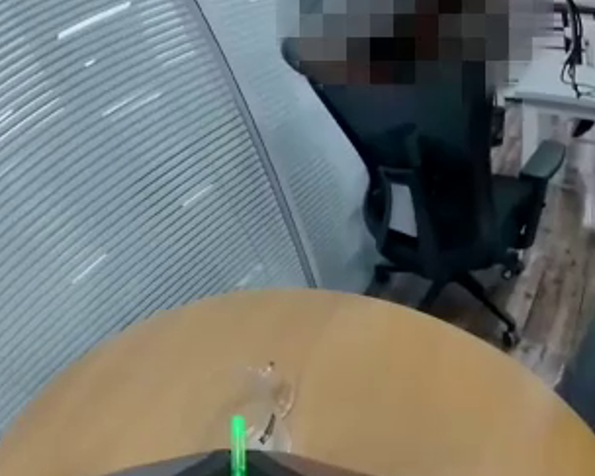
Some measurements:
what's the real distance point (192, 87) to point (137, 459)
(in mm) Format: JSON
Answer: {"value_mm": 813}
What depth does the camera see the cup seen at (273, 394) at? (in mm) Format: JSON
Answer: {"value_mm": 329}
Of point (458, 433) and point (192, 87), which one is farther from the camera? Format: JSON
Answer: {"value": "point (192, 87)"}
Depth to point (296, 245), please. (in mm) Format: JSON
Answer: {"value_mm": 1064}
Do you think point (425, 300) or point (224, 87) is closer to the camera? Format: JSON
Answer: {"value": "point (224, 87)"}
Point (472, 132) or point (137, 459), which one's closer? Format: JSON
Answer: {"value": "point (137, 459)"}
Tell me how far it is between point (472, 132) and the cup seen at (273, 394). (in mm) Format: JSON
Answer: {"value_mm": 689}
What is the Euclidean distance between point (224, 87) and point (458, 433)? (in mm) Format: JSON
Answer: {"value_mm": 875}
